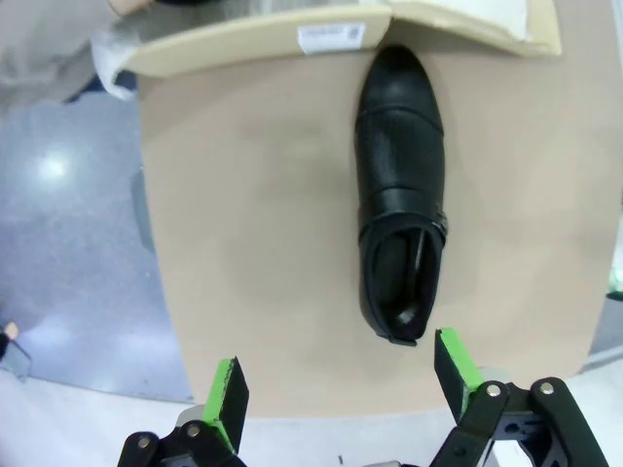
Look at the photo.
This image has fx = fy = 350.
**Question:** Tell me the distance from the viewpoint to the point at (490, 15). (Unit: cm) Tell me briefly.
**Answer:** The camera is 24.3 centimeters from the point at (490, 15).

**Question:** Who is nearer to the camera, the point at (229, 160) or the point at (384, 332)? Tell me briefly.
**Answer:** The point at (384, 332) sits closer.

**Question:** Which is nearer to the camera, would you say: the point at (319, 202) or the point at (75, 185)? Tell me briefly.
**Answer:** The closer one is the point at (319, 202).

